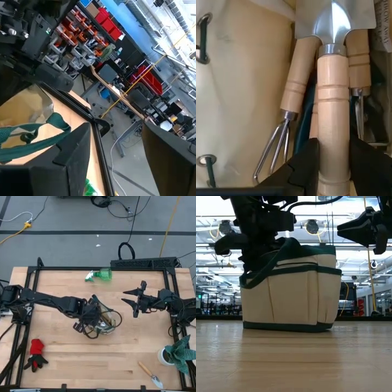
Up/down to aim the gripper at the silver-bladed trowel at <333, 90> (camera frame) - Up.
